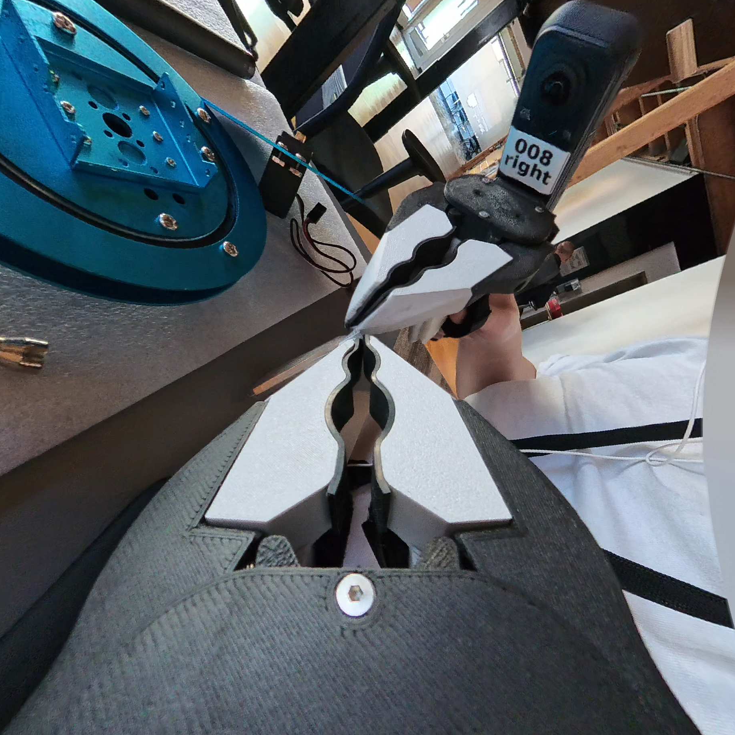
The distance from the camera to the spot at <162, 213> is 11 cm.
Seen from the camera, the spot at <598, 337> lies at a depth of 301 cm.
Weighing the spot at <355, 60> against the spot at <27, 365> for camera distance, the nearer is the spot at <27, 365>.
